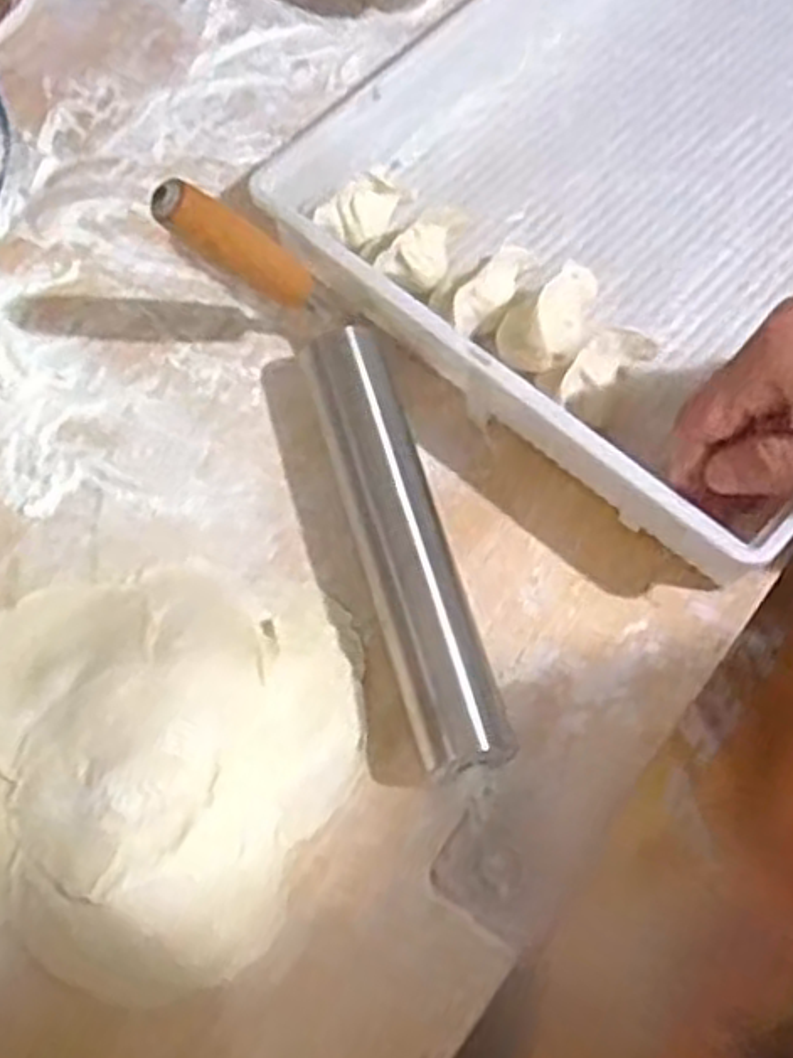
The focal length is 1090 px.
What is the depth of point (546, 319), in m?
0.473
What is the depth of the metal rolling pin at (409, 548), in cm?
45.7
